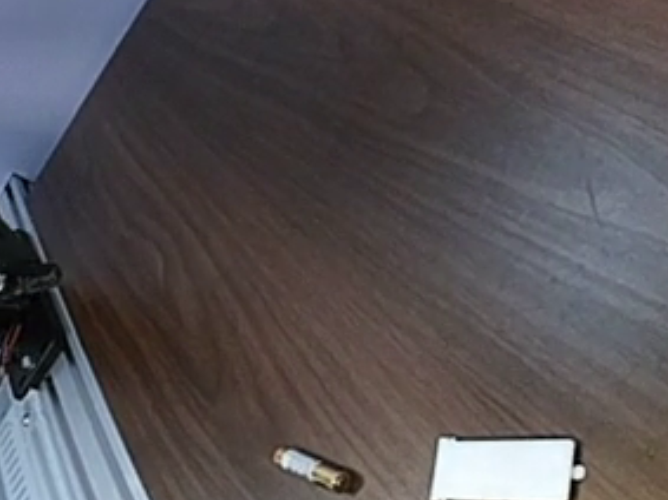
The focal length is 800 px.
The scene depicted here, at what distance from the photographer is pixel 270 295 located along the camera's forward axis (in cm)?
43.6

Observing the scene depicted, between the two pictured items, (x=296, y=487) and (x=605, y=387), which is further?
(x=296, y=487)

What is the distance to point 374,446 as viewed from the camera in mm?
345

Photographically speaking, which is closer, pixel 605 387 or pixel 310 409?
pixel 605 387

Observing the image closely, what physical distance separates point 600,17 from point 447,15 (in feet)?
0.329

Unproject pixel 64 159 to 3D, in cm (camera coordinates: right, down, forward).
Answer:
(-25.6, -8.4, 73.0)

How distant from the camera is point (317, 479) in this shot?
1.155 feet

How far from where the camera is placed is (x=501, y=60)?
0.377 meters

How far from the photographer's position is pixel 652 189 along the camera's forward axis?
0.966 ft

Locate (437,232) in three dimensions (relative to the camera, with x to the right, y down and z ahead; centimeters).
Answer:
(4.8, -0.8, 36.7)

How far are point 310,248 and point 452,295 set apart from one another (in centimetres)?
10.4

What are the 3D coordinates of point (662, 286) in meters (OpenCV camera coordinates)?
(0.120, 0.016, 0.278)

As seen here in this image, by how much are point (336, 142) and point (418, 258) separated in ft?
0.351

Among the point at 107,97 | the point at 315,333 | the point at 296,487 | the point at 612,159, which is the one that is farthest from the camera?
the point at 107,97

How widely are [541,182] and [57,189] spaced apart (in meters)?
0.511

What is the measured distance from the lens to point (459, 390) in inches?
12.86

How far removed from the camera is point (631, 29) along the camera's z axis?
0.325 m

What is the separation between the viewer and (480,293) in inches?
13.26

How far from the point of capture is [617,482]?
26.3 centimetres

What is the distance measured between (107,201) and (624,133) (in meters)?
0.433

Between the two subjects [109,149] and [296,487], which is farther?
[109,149]

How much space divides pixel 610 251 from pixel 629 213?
0.053 ft

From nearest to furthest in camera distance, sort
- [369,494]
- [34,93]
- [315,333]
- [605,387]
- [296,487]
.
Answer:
[605,387] < [369,494] < [296,487] < [315,333] < [34,93]
